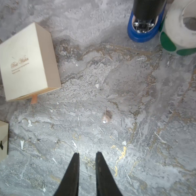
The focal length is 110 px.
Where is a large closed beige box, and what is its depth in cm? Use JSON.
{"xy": [28, 62], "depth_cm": 17.1}
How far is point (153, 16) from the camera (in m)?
0.11
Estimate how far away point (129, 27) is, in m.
0.14
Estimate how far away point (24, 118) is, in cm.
22.8
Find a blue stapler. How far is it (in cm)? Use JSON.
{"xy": [141, 32], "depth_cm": 13.7}
